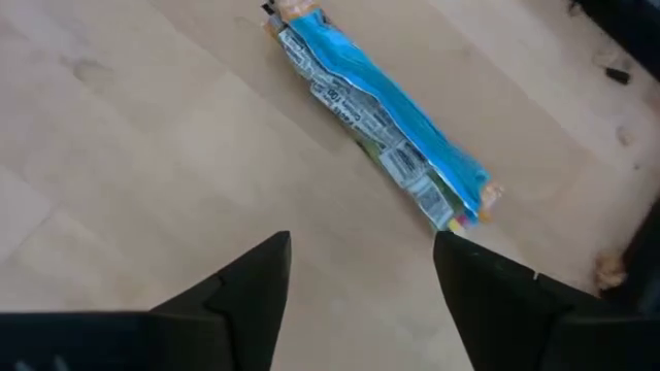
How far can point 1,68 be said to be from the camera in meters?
0.15

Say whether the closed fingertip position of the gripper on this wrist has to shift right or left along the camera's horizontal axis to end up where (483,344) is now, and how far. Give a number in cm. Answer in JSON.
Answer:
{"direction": "right", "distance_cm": 2.5}

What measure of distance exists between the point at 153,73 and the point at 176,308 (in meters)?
0.14

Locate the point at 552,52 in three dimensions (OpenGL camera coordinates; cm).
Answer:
(12.5, 7.7, -18.9)

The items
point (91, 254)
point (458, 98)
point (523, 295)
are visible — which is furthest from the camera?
point (458, 98)

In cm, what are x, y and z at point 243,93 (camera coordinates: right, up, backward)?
(-4.4, 4.6, -16.4)

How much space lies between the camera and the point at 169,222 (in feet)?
0.50

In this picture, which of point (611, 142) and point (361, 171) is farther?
point (611, 142)

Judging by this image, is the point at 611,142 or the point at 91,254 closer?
the point at 91,254

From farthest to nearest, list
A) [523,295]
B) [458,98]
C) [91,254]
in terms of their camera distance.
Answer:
[458,98] > [91,254] > [523,295]

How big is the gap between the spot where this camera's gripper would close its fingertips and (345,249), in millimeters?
55

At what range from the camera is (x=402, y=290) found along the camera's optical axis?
0.540 feet

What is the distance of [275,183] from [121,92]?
8.4cm

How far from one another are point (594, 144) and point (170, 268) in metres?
0.23

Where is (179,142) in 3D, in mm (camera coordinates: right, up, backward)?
(-72, 21, -157)

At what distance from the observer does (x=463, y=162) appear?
164mm

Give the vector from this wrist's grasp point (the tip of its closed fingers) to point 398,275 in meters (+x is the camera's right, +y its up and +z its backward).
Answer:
(0.022, -0.025, -0.056)

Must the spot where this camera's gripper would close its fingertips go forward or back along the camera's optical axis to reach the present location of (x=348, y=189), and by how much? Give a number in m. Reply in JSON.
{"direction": "forward", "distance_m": 0.057}

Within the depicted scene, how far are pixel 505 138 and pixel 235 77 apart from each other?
0.475 feet

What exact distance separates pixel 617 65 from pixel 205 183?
0.24 metres

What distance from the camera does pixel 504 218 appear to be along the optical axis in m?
0.17

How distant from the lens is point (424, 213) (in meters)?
0.17

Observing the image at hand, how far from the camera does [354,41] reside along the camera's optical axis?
174mm

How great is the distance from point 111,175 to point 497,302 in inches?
6.34

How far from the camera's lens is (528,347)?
0.06 meters

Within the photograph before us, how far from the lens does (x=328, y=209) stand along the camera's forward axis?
16.4cm

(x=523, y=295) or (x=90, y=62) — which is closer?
(x=523, y=295)
